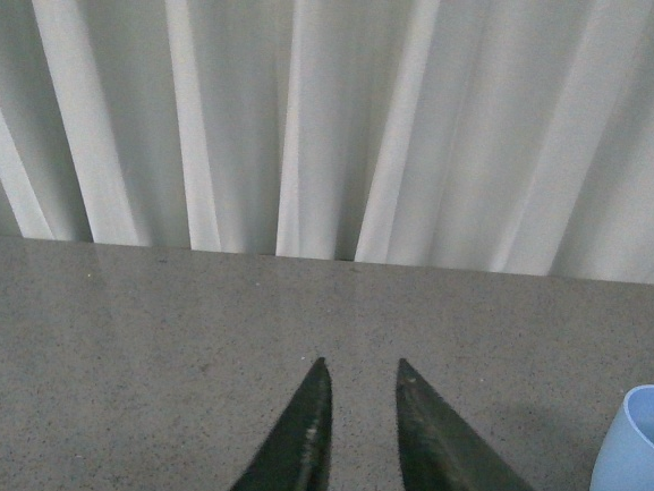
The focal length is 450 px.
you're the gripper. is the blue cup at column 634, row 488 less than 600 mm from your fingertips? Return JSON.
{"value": true}
